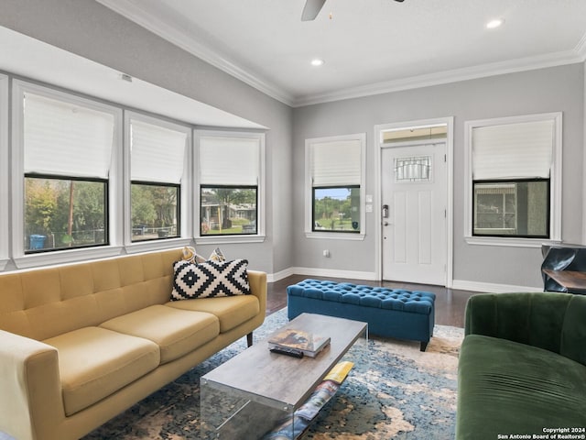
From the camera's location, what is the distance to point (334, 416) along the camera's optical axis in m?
2.02

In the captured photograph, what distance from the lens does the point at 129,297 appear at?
260cm

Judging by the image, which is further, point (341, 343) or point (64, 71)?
point (64, 71)

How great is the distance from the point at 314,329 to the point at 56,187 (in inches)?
120

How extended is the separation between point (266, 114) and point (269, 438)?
4.51 meters

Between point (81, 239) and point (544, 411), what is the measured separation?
416cm

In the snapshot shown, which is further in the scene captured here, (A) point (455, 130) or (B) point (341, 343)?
(A) point (455, 130)

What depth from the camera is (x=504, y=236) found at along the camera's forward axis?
4.65 metres

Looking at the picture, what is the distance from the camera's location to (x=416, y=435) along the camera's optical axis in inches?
72.3

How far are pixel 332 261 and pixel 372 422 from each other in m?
3.91

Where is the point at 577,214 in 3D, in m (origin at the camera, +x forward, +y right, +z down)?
(4.23, 3.52, -0.06)

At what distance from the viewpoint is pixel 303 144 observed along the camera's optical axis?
6.00 m

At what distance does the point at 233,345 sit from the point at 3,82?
3045 mm

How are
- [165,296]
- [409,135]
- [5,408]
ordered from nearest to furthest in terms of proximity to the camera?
[5,408] → [165,296] → [409,135]

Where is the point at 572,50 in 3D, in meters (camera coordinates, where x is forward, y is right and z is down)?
(4.11, 3.36, -2.03)

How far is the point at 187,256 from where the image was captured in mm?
3123

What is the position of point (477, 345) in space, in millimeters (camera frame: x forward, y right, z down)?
(1891, 1019, 690)

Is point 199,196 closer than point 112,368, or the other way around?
point 112,368

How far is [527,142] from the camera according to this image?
4.47 meters

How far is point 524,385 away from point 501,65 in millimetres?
4435

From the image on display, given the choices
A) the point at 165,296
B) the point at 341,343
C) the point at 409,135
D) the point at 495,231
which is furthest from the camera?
the point at 409,135

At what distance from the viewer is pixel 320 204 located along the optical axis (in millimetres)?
5977

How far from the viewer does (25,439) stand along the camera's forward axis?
1.47m
